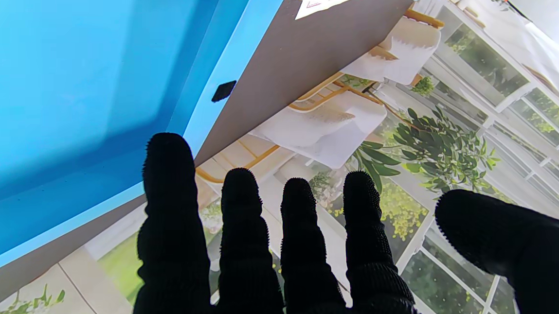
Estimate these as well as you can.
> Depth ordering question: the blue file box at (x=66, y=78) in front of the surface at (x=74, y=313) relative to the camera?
yes
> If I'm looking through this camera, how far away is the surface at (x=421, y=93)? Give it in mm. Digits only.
806
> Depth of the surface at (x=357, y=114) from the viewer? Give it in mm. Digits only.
706
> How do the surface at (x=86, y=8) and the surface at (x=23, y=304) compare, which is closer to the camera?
surface at (x=86, y=8)
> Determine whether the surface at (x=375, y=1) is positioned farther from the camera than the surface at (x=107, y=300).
yes
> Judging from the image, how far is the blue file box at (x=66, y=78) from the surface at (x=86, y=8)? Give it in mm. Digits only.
57
